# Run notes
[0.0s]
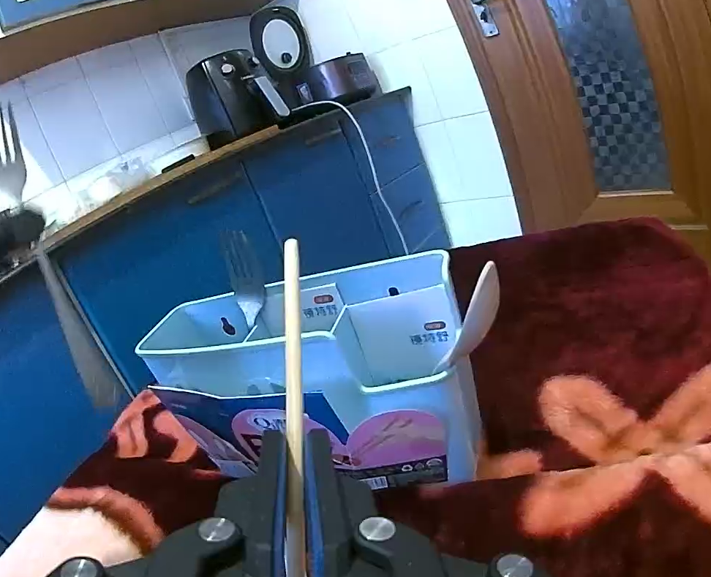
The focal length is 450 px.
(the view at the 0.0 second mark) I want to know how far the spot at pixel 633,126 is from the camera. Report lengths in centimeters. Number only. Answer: 108.9
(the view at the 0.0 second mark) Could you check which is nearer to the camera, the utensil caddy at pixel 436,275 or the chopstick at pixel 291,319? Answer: chopstick
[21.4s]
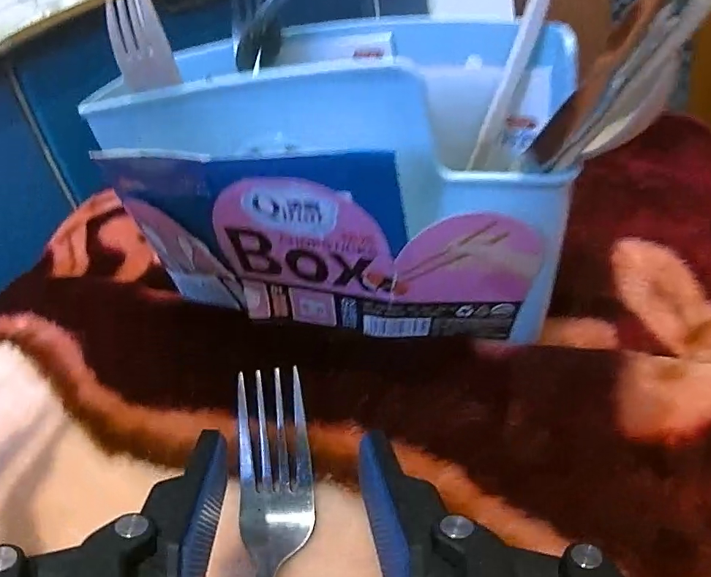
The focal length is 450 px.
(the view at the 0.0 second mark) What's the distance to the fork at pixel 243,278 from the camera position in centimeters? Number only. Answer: 26.5
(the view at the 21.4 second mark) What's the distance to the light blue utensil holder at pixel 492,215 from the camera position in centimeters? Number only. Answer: 13.1
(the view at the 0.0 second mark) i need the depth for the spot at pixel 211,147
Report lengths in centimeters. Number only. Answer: 124.9
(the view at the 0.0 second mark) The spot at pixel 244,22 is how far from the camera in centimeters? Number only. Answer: 154.6
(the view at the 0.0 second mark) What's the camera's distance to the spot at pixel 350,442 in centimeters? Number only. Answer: 21.4
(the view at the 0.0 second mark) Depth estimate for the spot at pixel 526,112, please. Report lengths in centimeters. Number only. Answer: 125.5
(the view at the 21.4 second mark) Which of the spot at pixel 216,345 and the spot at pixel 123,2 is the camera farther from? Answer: spot at pixel 216,345
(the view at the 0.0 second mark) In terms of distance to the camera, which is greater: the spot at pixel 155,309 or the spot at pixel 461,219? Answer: spot at pixel 461,219
